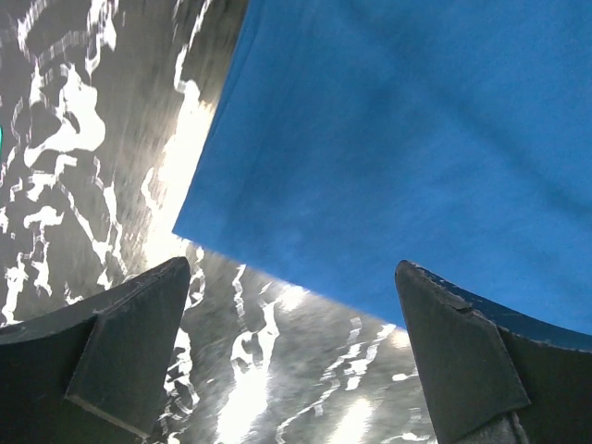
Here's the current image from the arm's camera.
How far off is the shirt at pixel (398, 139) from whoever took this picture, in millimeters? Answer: Depth: 191 millimeters.
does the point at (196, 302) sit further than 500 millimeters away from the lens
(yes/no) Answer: No
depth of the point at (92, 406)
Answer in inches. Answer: Its depth is about 3.2 inches.
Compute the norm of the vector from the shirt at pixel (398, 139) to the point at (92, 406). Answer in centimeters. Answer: I get 17.3 centimeters.
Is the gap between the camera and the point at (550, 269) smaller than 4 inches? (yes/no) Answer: No
